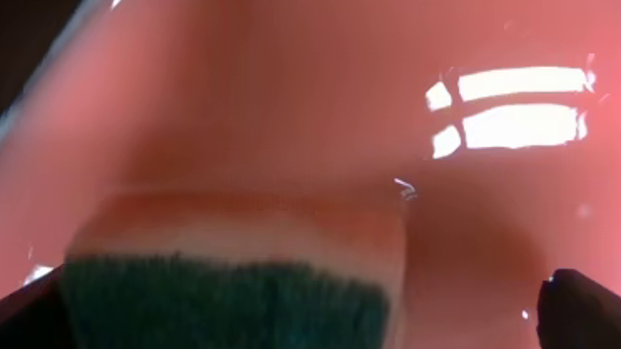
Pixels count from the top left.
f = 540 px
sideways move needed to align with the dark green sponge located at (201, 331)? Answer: About 17 mm left.
